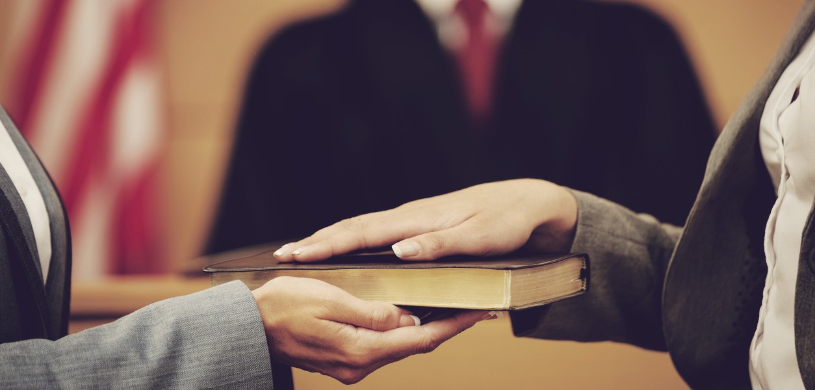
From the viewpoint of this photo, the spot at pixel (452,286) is 0.481 metres away.
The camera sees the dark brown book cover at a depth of 0.484 metres.
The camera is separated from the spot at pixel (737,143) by 0.535 metres.
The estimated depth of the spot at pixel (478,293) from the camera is 0.477 metres.
